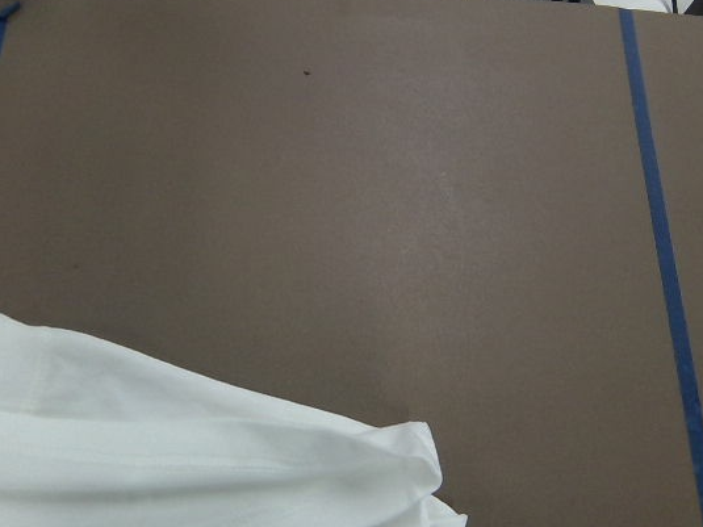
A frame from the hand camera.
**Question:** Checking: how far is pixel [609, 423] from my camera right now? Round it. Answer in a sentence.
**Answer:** Pixel [609, 423] sits about 31 centimeters away.

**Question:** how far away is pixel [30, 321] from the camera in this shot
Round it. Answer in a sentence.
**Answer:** That's 30 centimeters.

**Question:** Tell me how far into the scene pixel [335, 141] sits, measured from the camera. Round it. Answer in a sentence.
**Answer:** It's 36 centimeters away.

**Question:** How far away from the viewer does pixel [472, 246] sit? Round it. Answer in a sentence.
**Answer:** Its depth is about 34 centimeters.

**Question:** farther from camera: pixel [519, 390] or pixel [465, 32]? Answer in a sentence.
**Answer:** Pixel [465, 32] is deeper.

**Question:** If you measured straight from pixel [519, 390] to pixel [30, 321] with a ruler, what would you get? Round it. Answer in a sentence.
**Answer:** That's roughly 25 centimeters.

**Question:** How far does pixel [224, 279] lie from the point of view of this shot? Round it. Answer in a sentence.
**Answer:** The depth is 32 centimeters.

